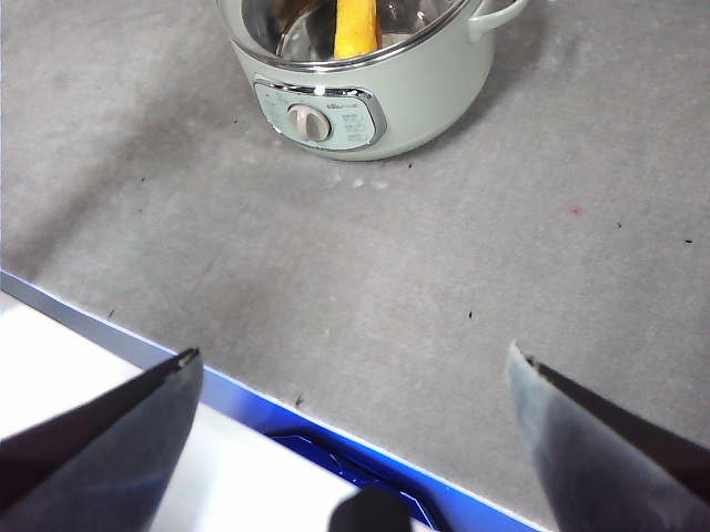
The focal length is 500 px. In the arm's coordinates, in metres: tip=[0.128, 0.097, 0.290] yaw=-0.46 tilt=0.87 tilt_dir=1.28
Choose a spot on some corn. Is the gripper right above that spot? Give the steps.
Corn: pixel (356, 26)
Where the gripper would land: (430, 466)
Offset right in the image ≈ -0.044 m
Offset up in the image ≈ 0.378 m
Image right, in the arm's axes = (cos(yaw), sin(yaw)) = (cos(-0.46), sin(-0.46)) = (0.896, -0.444)
Image up, in the arm's axes = (-sin(yaw), cos(yaw)) = (0.444, 0.896)
Move = offset right × image right + offset up × image up = -0.044 × (0.896, -0.444) + 0.378 × (0.444, 0.896) = (0.128, 0.358) m
Goal = tip + move = (0.128, 0.097) + (0.128, 0.358) = (0.256, 0.455) m
Distance to move = √(0.128² + 0.358²) = 0.380 m
Lined up (within 0.02 m)? 0.380 ≥ 0.02, so no
